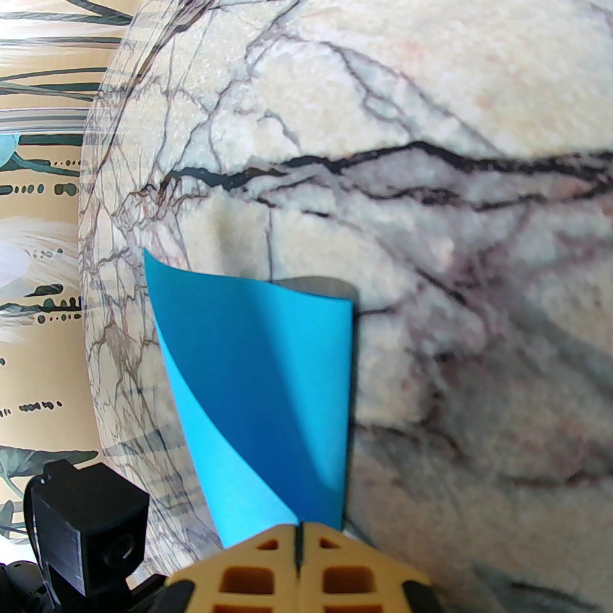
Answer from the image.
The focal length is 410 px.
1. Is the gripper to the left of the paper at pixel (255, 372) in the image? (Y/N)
N
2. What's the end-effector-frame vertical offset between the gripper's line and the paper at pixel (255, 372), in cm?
1.9 centimeters up
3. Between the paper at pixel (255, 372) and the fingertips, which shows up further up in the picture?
the paper at pixel (255, 372)
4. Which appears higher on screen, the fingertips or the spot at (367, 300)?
the spot at (367, 300)
